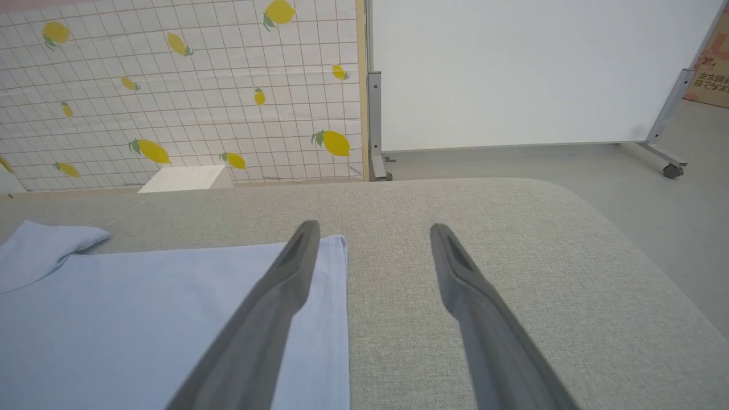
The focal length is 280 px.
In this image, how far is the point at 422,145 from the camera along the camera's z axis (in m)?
1.02

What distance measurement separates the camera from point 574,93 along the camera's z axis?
2.982 ft

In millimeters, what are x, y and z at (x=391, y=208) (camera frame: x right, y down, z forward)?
(35, 5, 357)

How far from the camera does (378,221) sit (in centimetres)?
33.5

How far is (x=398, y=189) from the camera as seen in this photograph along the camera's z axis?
394 mm

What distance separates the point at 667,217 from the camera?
0.75m

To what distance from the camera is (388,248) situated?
300mm

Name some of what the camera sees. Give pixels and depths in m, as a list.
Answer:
- wheeled stand [375,114]: 0.926 m

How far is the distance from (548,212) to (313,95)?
61.5cm

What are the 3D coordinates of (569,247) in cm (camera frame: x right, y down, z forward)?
(22.6, 4.8, 30.4)

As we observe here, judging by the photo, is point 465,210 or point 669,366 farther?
point 465,210

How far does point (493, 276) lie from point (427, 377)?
0.391 ft

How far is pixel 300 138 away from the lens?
81.7 centimetres

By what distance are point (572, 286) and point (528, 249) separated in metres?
0.05

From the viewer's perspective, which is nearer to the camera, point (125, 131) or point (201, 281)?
point (201, 281)

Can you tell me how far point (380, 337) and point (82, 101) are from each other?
1019 mm

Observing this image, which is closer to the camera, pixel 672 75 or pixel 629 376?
pixel 629 376

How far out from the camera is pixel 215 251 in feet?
0.98
